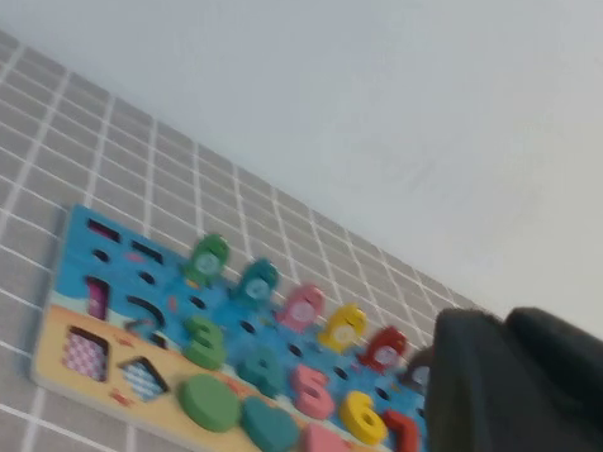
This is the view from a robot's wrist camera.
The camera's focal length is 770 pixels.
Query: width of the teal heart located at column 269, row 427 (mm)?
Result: 33 millimetres
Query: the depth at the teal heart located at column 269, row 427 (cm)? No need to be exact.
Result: Maybe 40 centimetres.
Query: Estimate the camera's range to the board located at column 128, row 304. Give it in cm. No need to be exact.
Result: Approximately 44 centimetres.
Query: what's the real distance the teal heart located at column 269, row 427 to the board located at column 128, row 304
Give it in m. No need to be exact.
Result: Roughly 0.10 metres.
